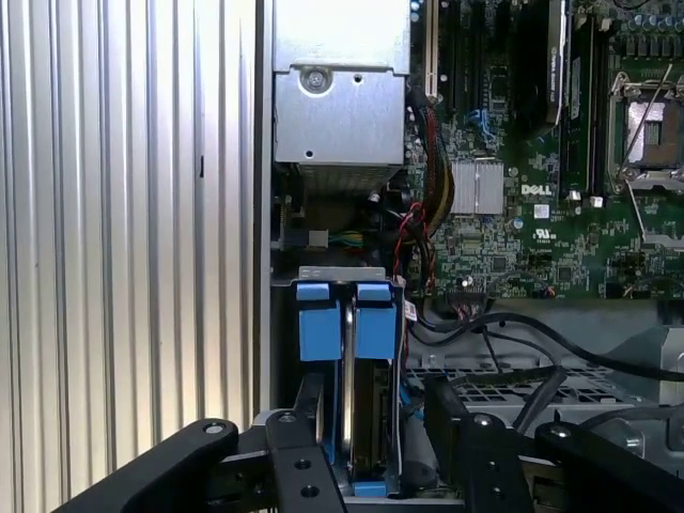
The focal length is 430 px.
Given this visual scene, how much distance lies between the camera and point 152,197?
36.0 centimetres

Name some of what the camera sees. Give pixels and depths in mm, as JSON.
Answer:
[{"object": "disk", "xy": [351, 394], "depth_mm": 225}]

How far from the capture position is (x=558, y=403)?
0.946ft

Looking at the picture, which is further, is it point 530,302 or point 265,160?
point 530,302

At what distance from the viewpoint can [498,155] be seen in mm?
354

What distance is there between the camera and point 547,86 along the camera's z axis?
28.6 cm

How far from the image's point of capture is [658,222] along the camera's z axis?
366 mm

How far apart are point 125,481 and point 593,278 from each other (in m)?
0.390

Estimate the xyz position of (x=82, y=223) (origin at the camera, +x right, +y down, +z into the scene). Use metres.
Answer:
(-0.219, -0.033, 0.356)

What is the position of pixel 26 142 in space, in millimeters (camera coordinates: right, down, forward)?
(-265, -101, 352)

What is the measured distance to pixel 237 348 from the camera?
36.8cm

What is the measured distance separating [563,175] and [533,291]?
3.97 inches

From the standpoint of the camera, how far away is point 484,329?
1.156 feet

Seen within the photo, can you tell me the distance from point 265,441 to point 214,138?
12.38 inches

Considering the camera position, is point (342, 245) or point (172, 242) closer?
point (342, 245)

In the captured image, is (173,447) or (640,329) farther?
(640,329)

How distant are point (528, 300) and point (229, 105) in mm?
312

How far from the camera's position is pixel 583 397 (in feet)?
0.987
